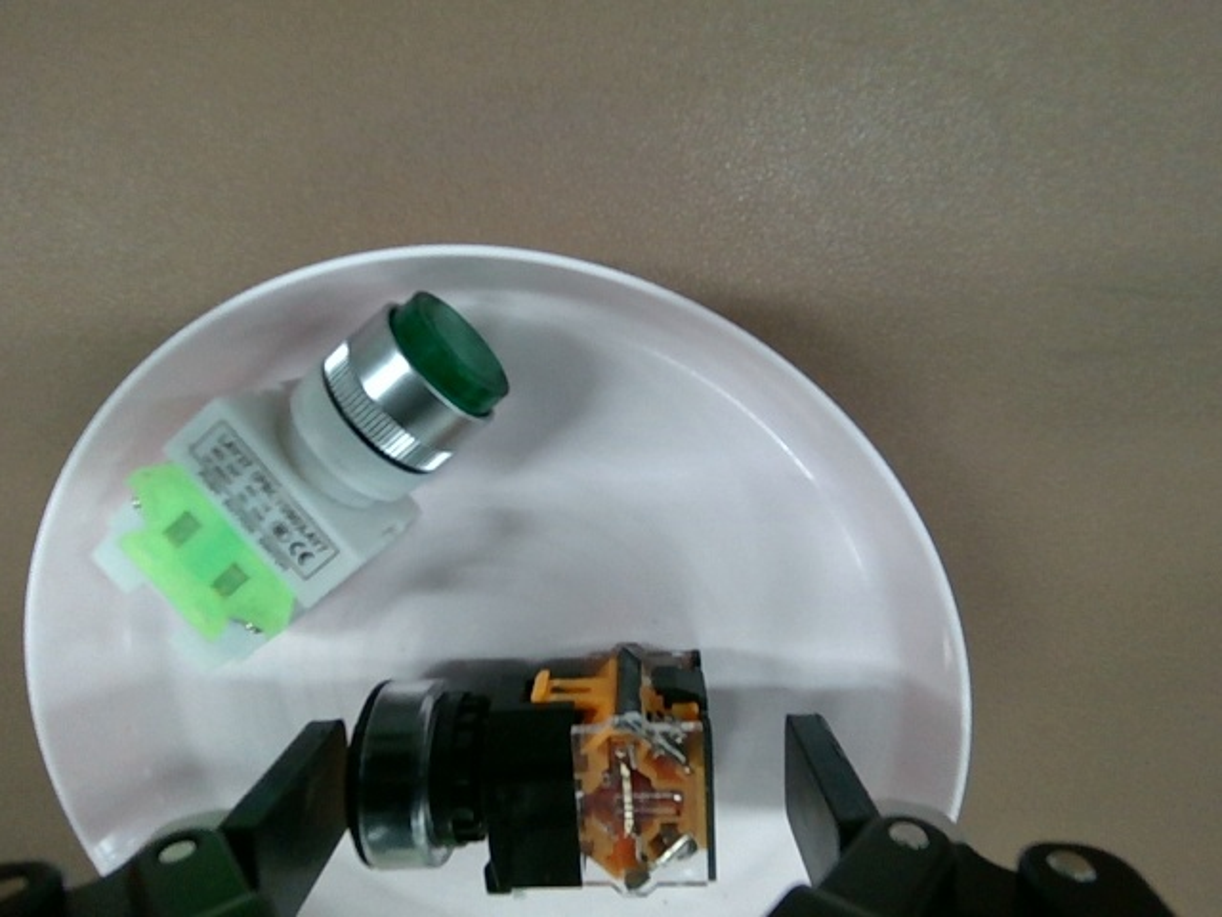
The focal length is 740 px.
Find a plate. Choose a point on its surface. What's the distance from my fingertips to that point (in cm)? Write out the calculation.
Where the fingertips would meet: pixel (566, 730), depth ≈ 16.4 cm
Plate: pixel (663, 488), depth ≈ 14.4 cm
Ahead = object depth − fingertip depth = 14.4 − 16.4 = -2.0 cm
Right of the fingertips ≈ 2.0 cm
Down from the fingertips ≈ -5.5 cm
Total distance = √(ahead² + right² + down²) = √((-2.0)² + 2.0² + (-5.5)²) = 6.2 cm
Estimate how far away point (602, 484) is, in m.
0.15
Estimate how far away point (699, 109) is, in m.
0.13
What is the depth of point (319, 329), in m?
0.14
